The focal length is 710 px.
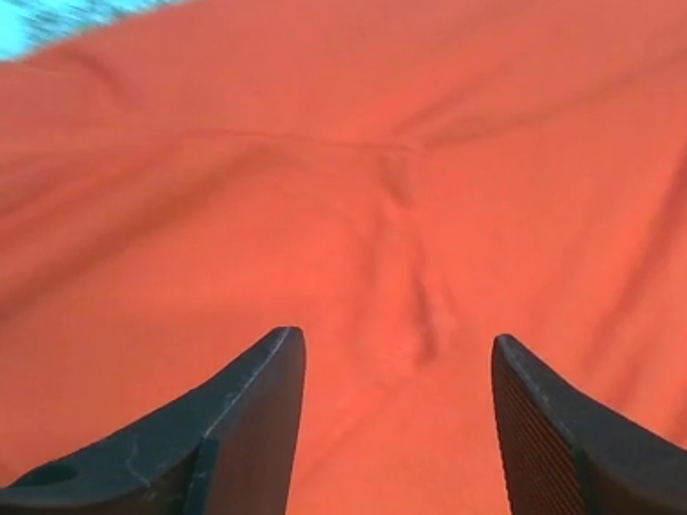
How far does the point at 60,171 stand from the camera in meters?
0.219

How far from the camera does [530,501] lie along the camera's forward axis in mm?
101

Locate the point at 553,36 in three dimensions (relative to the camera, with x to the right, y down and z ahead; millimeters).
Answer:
(86, -90, 281)

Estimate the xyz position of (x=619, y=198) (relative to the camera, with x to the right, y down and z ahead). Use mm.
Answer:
(124, -27, 307)

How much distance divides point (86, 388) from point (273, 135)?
106 mm

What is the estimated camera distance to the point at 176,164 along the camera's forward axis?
0.234 metres

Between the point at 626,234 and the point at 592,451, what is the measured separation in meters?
0.251

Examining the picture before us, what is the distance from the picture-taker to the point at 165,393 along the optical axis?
25.2 cm

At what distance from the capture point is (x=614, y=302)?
31.2cm

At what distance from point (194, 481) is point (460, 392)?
22.8 centimetres

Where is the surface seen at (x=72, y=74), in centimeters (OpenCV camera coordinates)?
(-8.4, -5.7, 22.7)

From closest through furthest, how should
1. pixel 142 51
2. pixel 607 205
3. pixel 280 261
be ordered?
1. pixel 142 51
2. pixel 280 261
3. pixel 607 205

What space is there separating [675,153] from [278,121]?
18.6 centimetres

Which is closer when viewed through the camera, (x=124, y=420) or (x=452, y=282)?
(x=124, y=420)

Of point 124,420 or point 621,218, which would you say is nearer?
point 124,420

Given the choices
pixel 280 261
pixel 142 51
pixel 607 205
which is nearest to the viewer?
pixel 142 51

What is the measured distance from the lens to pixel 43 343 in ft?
0.777

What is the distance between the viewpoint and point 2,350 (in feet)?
0.765

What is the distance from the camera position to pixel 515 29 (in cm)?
27.5

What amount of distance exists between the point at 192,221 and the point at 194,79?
1.87 inches

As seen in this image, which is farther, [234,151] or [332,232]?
[332,232]

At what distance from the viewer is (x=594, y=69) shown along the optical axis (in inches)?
11.41

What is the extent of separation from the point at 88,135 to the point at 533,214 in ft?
0.575
